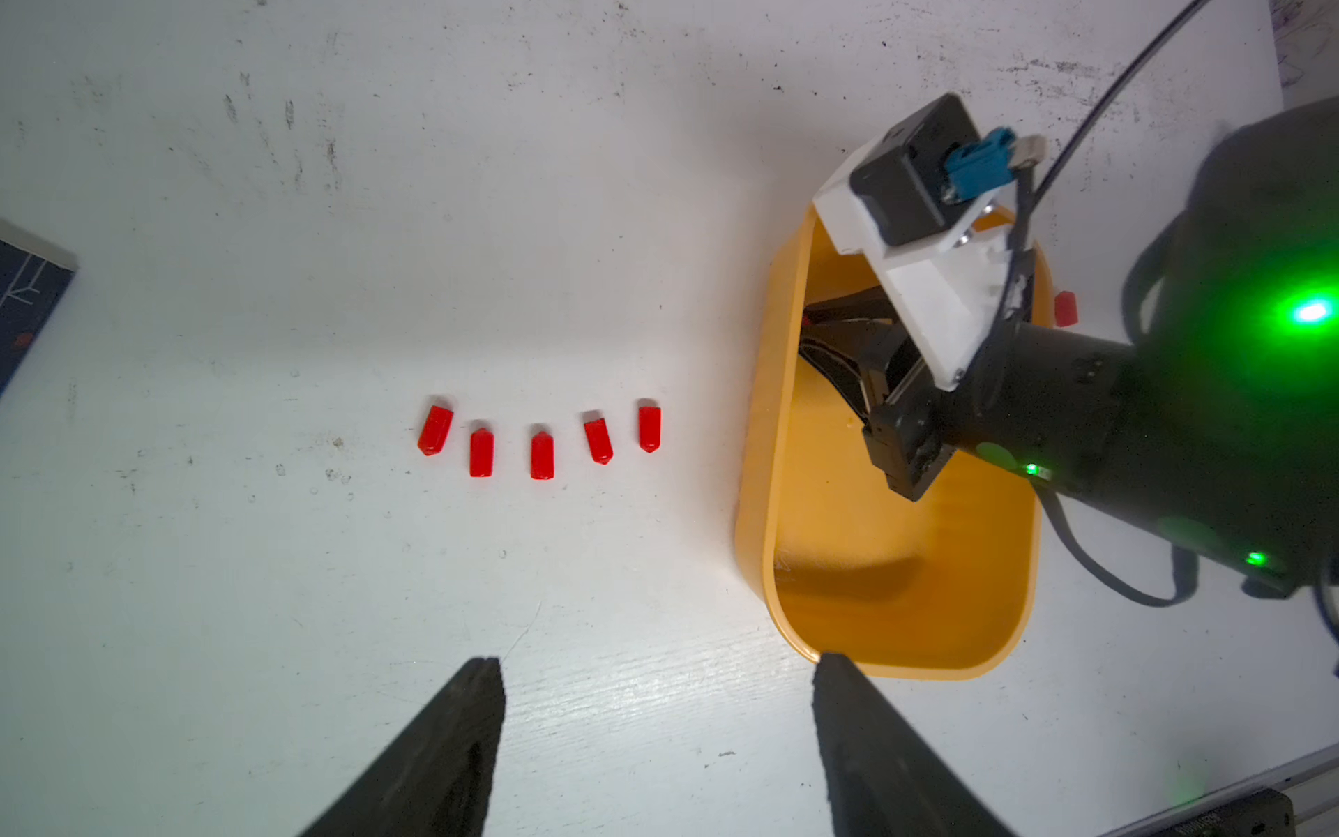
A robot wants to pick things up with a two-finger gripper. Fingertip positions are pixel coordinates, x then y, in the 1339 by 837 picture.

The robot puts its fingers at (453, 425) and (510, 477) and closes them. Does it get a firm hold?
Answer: No

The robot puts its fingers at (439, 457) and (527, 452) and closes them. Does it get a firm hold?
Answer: No

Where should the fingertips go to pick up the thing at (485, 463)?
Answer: [[470, 391], [497, 513]]

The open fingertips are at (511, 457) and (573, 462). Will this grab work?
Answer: Yes

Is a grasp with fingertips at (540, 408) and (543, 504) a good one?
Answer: Yes

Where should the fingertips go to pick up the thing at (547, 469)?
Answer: [[510, 455], [575, 457]]

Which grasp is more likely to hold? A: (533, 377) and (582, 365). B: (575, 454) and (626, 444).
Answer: B

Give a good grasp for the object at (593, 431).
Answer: [[574, 452], [624, 431]]

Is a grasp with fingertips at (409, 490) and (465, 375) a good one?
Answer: Yes

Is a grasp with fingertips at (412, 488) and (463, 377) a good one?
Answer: Yes

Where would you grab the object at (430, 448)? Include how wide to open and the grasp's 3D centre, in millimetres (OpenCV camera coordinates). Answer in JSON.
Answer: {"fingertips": [[419, 470], [455, 393]], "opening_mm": 41, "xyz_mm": [-118, 9, 246]}

